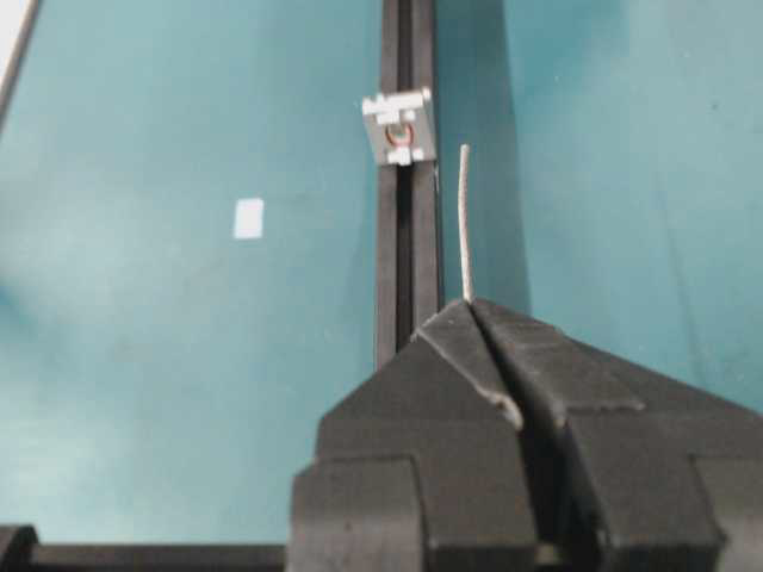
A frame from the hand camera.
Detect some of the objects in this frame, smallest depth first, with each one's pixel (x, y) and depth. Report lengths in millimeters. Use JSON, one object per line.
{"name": "silver metal bracket", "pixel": [399, 126], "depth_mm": 242}
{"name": "black metal rail", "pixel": [408, 249], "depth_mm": 248}
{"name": "small white square", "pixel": [248, 212], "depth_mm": 306}

